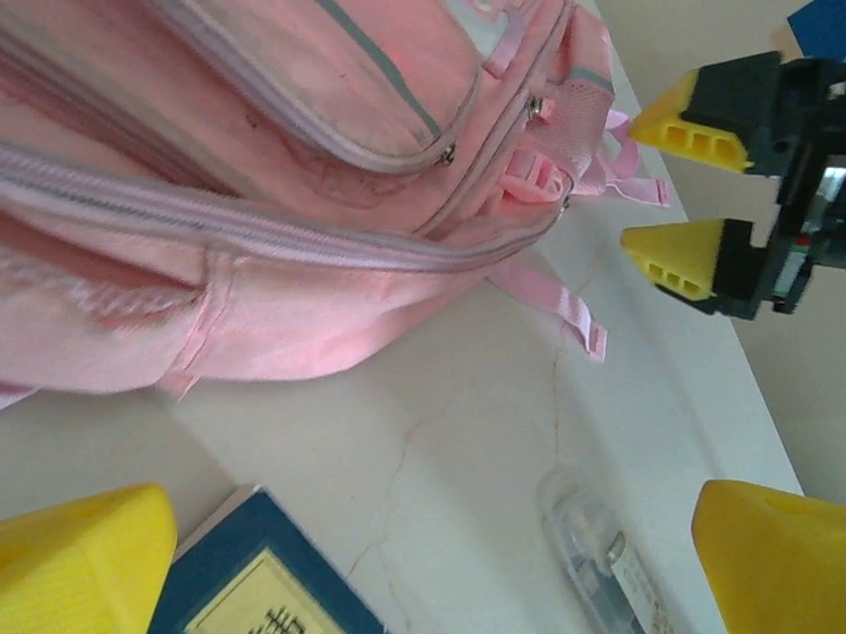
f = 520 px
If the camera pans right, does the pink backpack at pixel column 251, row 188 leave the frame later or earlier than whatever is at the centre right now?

Earlier.

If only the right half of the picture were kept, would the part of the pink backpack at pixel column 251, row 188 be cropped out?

Yes.

